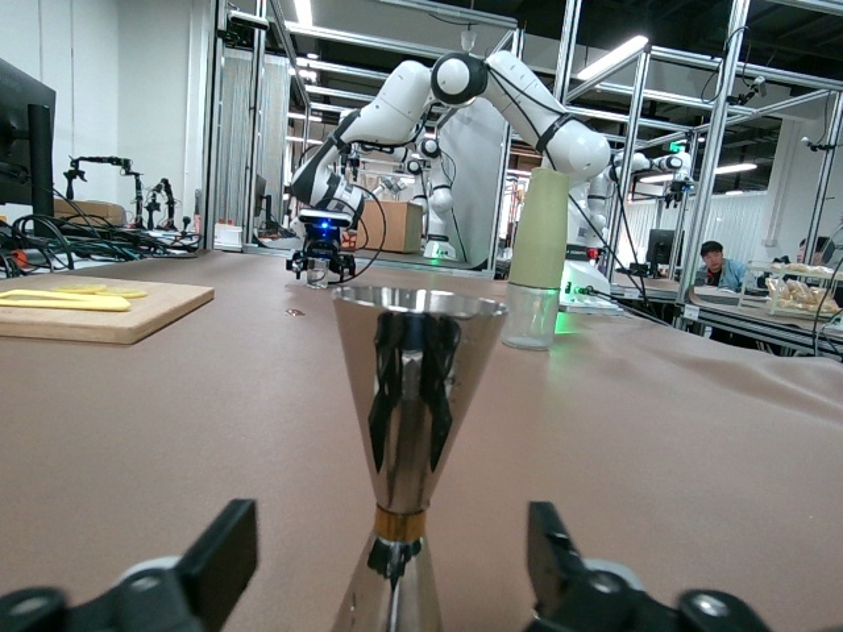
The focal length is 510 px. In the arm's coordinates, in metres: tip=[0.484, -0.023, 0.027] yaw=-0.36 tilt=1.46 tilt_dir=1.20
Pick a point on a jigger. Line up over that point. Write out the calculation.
Jigger: at (416, 345)
Going straight down, the gripper lands at: (393, 514)
Error right in the picture ≈ 0.002 m
Error up in the picture ≈ -0.034 m, ignoring height (the point only appears above the landing spot because of the viewpoint)
Picture right, in the arm's axes = (cos(yaw), sin(yaw)) = (cos(-0.36), sin(-0.36)) = (0.936, -0.352)
Picture up, in the arm's axes = (-sin(yaw), cos(yaw)) = (0.352, 0.936)
Move = error right · picture right + error up · picture up = 0.002 · (0.936, -0.352) + (-0.034) · (0.352, 0.936) = (-0.010, -0.033) m
New position = tip + move = (0.484, -0.023) + (-0.010, -0.033) = (0.474, -0.056) m
Length of the move = √((-0.010)² + (-0.033)²) = 0.034 m
Lined up to begin with (within 0.02 m)? 0.034 ≥ 0.02, so no
